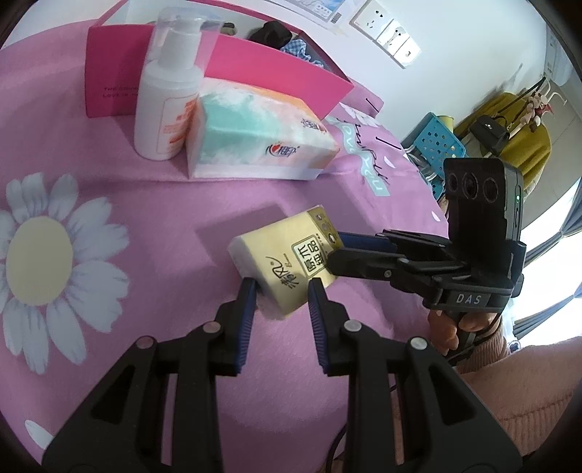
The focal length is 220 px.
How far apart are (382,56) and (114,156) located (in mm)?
587

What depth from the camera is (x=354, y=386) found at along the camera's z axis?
0.054 m

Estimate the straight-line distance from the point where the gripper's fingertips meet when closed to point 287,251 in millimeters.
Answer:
22

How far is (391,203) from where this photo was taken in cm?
30.9

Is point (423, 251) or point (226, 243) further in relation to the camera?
point (423, 251)

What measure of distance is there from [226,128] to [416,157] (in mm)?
924

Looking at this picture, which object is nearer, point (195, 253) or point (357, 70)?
point (195, 253)

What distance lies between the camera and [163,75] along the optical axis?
9.3 cm

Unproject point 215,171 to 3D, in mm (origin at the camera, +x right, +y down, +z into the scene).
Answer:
(-49, -43, 156)

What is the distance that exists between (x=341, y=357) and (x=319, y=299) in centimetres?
3.5

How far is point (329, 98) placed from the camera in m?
0.233

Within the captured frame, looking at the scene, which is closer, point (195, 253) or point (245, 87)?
point (195, 253)

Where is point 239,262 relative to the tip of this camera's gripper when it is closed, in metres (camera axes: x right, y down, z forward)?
(-0.026, -0.015, 0.004)

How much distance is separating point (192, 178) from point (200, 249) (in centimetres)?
5.5

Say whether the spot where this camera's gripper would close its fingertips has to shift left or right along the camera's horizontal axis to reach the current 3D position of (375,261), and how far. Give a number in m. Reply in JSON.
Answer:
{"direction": "right", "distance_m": 0.061}

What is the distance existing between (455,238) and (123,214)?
0.851 feet

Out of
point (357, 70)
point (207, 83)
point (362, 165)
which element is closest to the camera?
point (207, 83)

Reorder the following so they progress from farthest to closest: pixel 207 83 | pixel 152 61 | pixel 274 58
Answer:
pixel 274 58 → pixel 207 83 → pixel 152 61

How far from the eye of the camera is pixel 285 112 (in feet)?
0.557

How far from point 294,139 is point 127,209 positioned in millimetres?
131

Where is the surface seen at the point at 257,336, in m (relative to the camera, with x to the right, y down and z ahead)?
(-0.016, 0.067, 0.130)

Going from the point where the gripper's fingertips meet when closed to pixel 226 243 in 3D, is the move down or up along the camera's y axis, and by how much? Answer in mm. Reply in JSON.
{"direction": "up", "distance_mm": 26}

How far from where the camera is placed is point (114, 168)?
0.412 ft

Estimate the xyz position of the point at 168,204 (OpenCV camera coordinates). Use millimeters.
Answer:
(-79, -18, 141)

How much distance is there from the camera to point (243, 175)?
17.6 centimetres

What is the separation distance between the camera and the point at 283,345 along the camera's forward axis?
13.5cm

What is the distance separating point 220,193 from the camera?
6.70 inches
